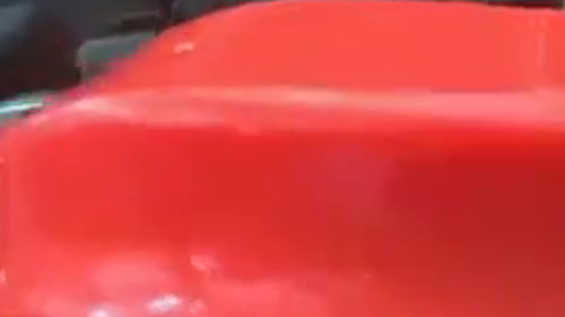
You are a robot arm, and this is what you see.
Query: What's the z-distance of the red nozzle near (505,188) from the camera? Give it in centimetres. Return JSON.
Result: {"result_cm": 6.5}
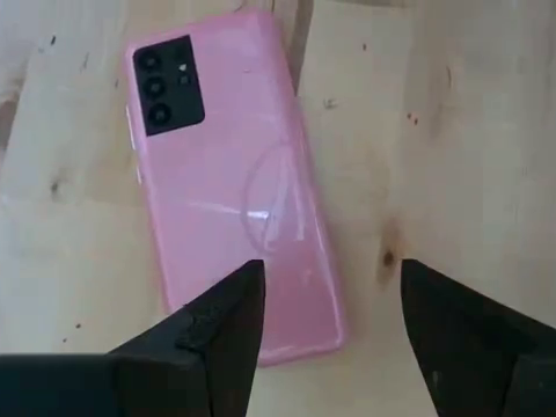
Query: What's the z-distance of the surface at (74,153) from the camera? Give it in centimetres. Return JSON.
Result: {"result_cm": 18.2}
